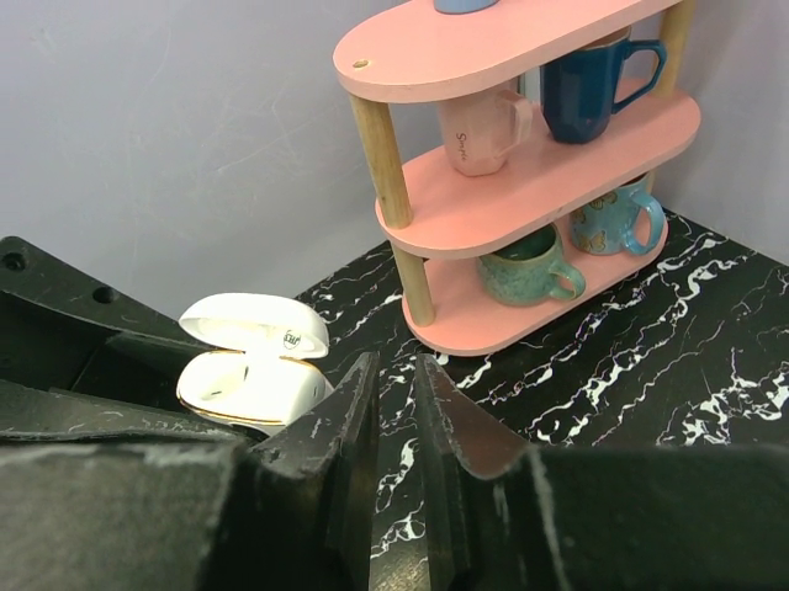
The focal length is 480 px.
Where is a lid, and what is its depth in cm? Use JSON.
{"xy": [275, 325], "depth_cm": 15.7}
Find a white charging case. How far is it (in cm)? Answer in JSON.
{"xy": [259, 384], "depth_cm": 15.5}
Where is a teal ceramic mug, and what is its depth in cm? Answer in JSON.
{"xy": [522, 273], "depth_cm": 55.6}
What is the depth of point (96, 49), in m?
0.481
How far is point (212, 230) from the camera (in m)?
0.656
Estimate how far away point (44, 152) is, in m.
0.505
